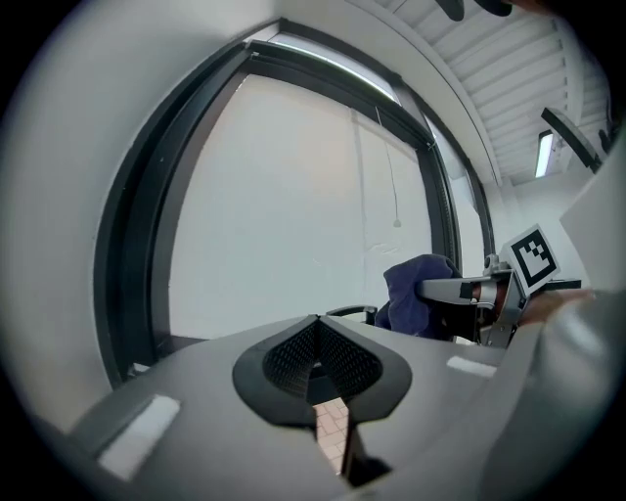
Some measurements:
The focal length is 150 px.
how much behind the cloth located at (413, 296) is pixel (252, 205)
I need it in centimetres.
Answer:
~9.1 cm.
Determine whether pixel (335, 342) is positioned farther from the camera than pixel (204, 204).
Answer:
No.
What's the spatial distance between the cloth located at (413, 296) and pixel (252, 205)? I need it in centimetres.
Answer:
~30.9 cm.
